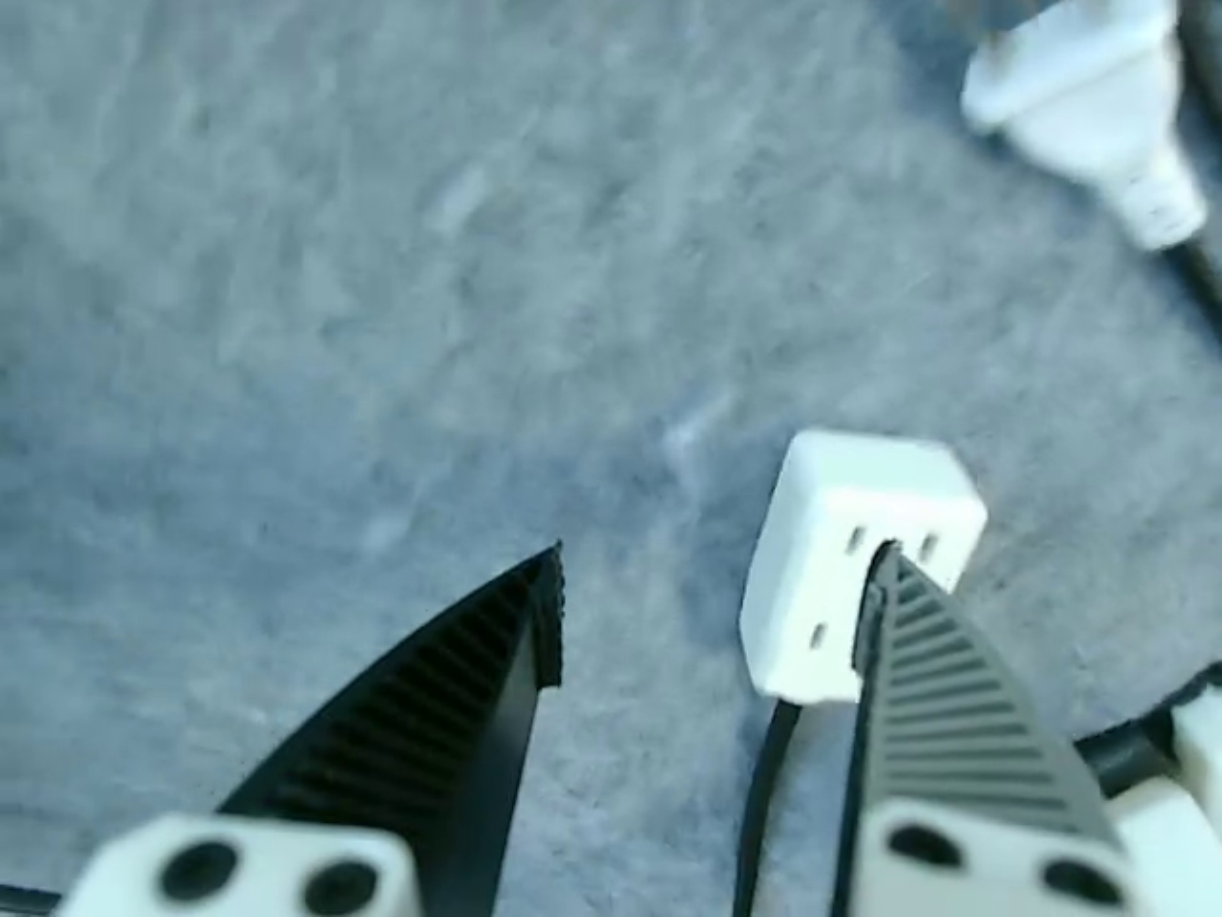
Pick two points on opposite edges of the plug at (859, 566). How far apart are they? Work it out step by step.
Physical size ~ 5.0 cm
Endpoints: (818, 699), (900, 440)
Size in pixels = sqrt((900 - 818)**2 + (699 - 440)**2) = 272 px
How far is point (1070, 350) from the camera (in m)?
0.152
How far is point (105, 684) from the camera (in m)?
0.168
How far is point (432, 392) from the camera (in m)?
0.141
